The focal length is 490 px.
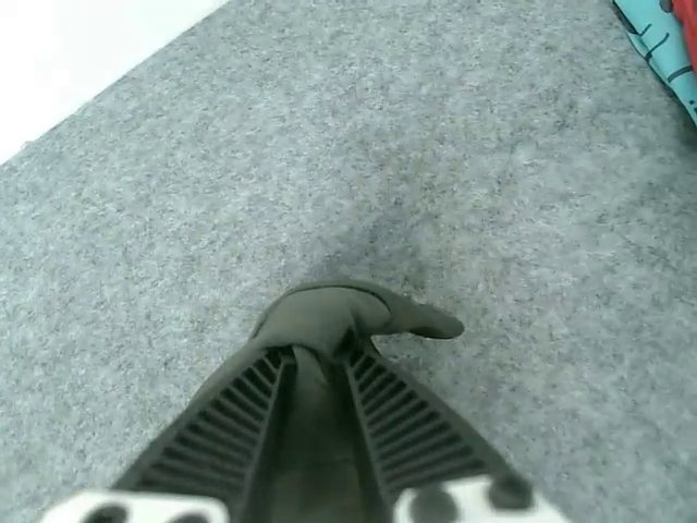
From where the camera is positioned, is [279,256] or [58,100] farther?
[58,100]

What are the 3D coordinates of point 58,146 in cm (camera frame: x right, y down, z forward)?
(-22.2, -8.9, 38.0)

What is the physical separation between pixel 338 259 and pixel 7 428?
232 mm

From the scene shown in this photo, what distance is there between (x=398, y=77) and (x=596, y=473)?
27.0cm

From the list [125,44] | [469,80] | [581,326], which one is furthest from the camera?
[125,44]

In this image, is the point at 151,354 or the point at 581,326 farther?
the point at 151,354

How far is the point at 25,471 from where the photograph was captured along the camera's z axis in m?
0.295

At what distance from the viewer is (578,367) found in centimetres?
26.2

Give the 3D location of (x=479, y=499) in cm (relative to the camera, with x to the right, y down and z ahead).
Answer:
(2.0, 3.5, 7.4)

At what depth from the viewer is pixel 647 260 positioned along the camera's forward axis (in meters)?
0.275

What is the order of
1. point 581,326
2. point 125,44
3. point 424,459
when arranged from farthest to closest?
point 125,44, point 581,326, point 424,459

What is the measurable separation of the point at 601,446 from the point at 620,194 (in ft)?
0.468

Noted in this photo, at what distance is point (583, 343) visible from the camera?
10.47 inches

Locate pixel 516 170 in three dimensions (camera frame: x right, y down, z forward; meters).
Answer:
(0.106, -0.057, 0.308)

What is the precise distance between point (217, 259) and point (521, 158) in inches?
8.07

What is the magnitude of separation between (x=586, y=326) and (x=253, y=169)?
23.1cm

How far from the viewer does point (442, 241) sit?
0.983ft

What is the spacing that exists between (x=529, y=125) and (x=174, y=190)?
0.243 meters

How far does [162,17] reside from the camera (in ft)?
1.247

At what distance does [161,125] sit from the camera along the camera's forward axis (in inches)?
14.52

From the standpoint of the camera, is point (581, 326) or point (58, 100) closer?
point (581, 326)

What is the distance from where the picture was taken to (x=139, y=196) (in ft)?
1.149

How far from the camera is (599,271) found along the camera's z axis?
27.8 cm
